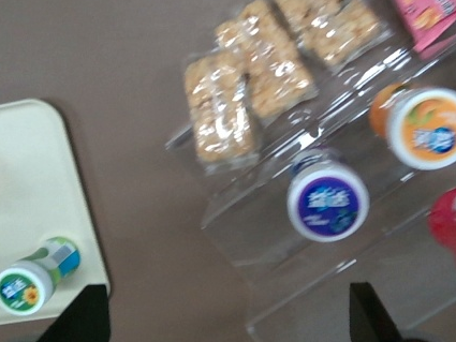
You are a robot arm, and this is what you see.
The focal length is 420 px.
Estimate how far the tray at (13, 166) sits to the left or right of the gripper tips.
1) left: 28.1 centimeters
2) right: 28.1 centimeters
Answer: 1
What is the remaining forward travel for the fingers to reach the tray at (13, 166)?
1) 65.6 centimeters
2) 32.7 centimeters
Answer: 2
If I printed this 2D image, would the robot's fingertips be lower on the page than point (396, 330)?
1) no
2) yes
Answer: 1
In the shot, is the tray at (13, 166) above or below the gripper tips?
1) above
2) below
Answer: 1
